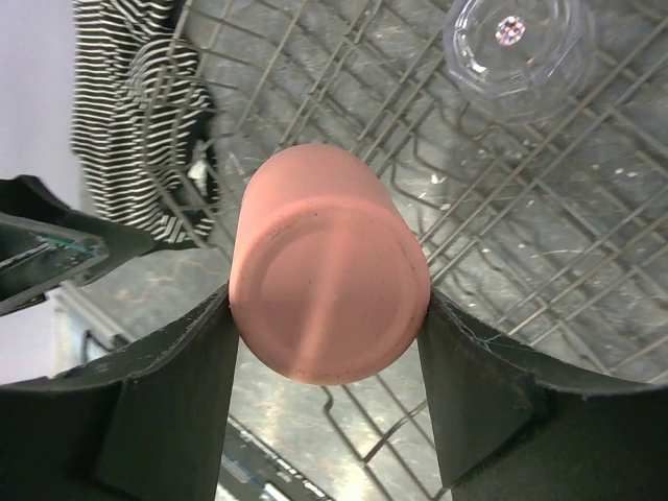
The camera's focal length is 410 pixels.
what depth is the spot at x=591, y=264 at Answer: Around 27.8 centimeters
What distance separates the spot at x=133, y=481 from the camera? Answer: Around 7.0 centimeters
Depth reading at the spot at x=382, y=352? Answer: Around 12.6 centimeters
